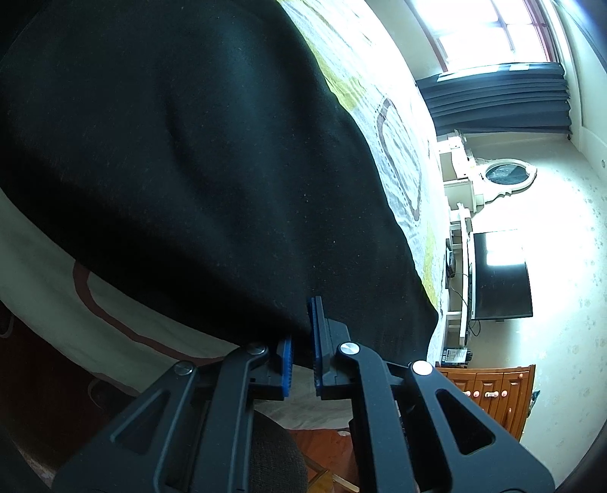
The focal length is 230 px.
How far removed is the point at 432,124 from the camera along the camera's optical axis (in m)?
1.351

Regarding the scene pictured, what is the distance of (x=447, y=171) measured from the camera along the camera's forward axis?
2239mm

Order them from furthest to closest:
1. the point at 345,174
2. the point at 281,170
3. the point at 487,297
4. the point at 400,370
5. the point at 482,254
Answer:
the point at 482,254 > the point at 487,297 > the point at 345,174 > the point at 281,170 > the point at 400,370

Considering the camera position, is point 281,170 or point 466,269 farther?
point 466,269

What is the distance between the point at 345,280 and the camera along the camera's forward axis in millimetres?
164

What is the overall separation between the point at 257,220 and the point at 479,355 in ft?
7.025

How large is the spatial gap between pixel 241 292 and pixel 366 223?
0.134 m

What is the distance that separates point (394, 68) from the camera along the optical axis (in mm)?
593

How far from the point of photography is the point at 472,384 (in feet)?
3.299

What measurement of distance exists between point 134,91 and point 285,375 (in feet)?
0.405

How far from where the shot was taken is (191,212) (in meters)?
0.071

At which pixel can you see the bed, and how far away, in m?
(402, 151), 0.394 m

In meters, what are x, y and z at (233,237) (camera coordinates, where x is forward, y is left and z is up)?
(0.085, 0.026, 0.003)

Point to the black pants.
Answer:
(197, 159)

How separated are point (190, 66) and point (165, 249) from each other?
3.44 inches

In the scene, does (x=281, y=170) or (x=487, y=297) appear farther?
(x=487, y=297)

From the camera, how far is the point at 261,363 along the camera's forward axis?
0.242ft

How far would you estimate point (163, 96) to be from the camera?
0.227 feet

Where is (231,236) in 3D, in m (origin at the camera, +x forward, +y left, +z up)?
(0.084, 0.027, 0.003)
